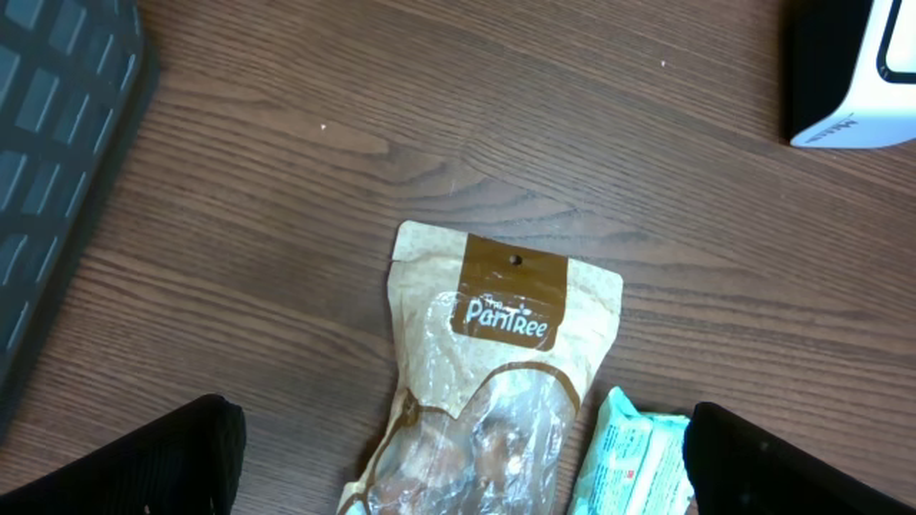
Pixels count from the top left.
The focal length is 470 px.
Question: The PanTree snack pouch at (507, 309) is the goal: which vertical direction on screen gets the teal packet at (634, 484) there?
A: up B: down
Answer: A

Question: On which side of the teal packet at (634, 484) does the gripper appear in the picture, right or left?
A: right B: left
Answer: B

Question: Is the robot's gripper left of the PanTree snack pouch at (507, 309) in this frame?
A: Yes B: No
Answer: A

